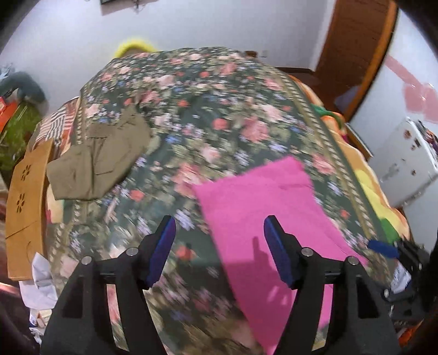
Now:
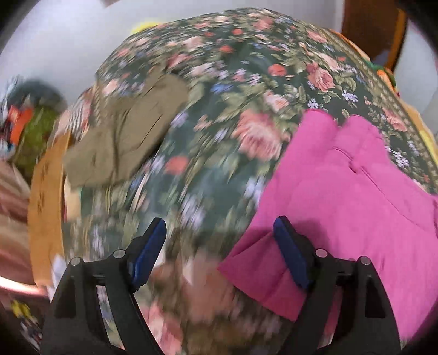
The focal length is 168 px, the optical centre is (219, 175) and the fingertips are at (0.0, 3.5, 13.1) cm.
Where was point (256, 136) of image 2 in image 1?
[189, 183]
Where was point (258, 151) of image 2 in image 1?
[188, 193]
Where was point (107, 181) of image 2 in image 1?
[85, 196]
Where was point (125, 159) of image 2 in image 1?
[100, 180]
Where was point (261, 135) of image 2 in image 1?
[192, 181]
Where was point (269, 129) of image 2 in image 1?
[199, 177]
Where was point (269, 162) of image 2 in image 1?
[194, 202]
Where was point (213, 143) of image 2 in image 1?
[160, 183]
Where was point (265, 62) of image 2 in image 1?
[212, 117]
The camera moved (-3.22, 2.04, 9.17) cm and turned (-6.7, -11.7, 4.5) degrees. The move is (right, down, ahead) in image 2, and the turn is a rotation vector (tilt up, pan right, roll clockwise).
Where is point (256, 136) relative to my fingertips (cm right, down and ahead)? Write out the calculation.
In image 1: (189, 183)
Lens distortion: too large to triangulate
Depth ≈ 15.4 cm
Right of the camera ≈ 3.5 cm
Down from the camera ≈ -3.7 cm
Offset = (right, down, depth) - fingertips = (3.5, -3.7, 15.4) - (0.0, 3.5, 13.1) = (3.5, -7.2, 2.3) cm
Would the fingertips close on that exact spot? no
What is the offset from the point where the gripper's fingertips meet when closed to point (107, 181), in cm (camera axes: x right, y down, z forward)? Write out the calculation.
In image 1: (85, 196)
Lens distortion: too large to triangulate
Depth ≈ 25.5 cm
Right of the camera ≈ -20.2 cm
Down from the camera ≈ 1.1 cm
Offset = (right, down, depth) - fingertips = (-20.2, 1.1, 25.5) - (0.0, 3.5, 13.1) = (-20.2, -2.4, 12.4) cm
Would the fingertips close on that exact spot? no
